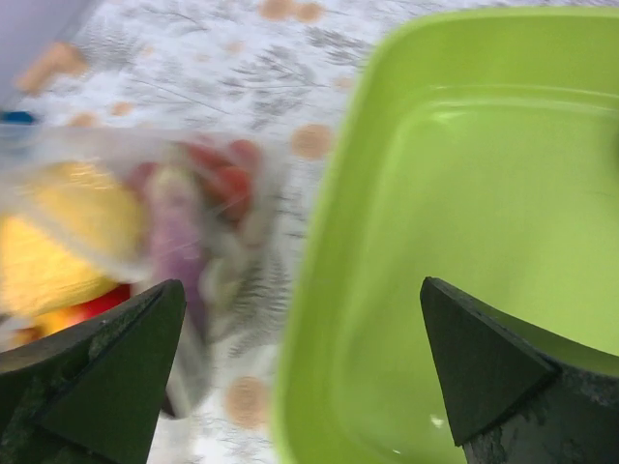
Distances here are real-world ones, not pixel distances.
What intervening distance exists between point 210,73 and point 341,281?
0.280m

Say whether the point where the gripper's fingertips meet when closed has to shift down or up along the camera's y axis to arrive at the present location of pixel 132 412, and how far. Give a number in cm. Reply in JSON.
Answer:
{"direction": "down", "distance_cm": 2.6}

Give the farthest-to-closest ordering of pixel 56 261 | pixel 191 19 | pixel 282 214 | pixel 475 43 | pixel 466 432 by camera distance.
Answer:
pixel 191 19 > pixel 282 214 > pixel 475 43 > pixel 56 261 > pixel 466 432

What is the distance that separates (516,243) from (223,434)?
10.89 inches

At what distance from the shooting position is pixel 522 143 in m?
0.348

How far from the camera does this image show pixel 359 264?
34.6cm

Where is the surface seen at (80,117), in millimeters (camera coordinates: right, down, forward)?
(-267, -134, 483)

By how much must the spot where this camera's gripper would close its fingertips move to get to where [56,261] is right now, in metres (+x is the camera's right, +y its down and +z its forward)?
(-0.120, -0.006, 0.050)

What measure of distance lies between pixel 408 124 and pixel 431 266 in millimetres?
130

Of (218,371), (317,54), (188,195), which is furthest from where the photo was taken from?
(317,54)

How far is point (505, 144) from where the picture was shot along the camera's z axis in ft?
1.154

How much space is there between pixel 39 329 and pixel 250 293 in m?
0.178

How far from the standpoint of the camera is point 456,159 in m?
0.357

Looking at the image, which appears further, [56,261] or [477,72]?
[477,72]

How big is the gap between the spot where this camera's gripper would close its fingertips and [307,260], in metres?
0.128

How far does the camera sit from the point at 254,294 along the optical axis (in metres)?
0.364

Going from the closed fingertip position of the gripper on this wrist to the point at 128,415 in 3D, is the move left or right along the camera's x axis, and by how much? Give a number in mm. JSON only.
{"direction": "left", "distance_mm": 42}

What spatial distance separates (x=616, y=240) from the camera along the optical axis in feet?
1.014

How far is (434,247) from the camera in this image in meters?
0.339

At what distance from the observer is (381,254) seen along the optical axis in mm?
347

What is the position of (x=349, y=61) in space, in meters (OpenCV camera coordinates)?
(0.040, -0.170, 0.419)

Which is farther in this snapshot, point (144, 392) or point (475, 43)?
point (475, 43)

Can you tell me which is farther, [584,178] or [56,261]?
[584,178]

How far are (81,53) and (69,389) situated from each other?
1.833 feet

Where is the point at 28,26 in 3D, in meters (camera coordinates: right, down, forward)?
(-0.387, -0.283, 0.567)

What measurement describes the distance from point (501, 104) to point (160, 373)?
345 mm

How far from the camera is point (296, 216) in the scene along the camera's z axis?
37.8 centimetres
